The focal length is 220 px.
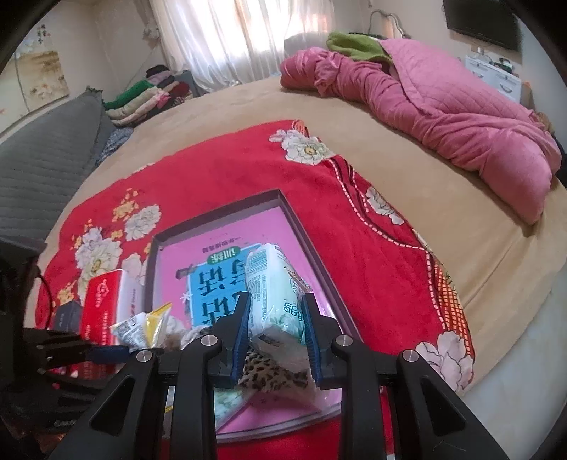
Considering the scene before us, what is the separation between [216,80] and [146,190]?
7.589 feet

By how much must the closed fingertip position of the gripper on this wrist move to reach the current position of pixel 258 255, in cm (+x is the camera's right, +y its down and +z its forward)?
(-1.5, -2.8, 1.7)

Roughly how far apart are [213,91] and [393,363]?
2787 mm

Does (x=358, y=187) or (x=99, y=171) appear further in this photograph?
(x=99, y=171)

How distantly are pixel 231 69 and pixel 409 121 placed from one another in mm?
2419

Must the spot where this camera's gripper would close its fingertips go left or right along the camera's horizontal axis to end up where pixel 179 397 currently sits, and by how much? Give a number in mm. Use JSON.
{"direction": "left", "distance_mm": 32}

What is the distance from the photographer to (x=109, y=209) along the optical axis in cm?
48.7

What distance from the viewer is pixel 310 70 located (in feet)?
2.306

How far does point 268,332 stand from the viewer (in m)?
0.097

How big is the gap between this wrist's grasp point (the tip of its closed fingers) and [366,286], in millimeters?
139

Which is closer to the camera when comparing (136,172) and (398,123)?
(398,123)

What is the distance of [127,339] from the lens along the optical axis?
0.473ft

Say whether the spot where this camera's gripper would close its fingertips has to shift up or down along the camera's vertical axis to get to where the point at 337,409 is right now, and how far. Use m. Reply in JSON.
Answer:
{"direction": "down", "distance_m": 0.108}

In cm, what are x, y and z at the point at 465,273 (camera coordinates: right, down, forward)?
(24.8, 4.2, 21.0)

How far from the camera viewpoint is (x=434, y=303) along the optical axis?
196 mm

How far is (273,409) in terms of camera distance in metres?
0.166

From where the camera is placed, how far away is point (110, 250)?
1.239ft

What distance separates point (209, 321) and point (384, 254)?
23.0 cm

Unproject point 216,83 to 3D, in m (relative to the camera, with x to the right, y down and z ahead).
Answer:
(-0.729, -1.850, 1.979)

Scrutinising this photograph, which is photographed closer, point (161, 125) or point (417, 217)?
point (417, 217)

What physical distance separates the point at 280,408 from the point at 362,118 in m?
0.724

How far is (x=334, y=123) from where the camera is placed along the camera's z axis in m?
0.558

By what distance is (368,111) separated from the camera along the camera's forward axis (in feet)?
1.993

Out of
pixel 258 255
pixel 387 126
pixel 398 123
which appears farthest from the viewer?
pixel 387 126

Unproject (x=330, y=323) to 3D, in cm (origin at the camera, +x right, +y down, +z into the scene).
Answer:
(2.3, 3.7, 9.3)

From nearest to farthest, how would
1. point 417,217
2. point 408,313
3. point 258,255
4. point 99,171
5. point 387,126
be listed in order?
point 258,255
point 408,313
point 417,217
point 387,126
point 99,171

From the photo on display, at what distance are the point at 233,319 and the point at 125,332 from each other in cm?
13.6
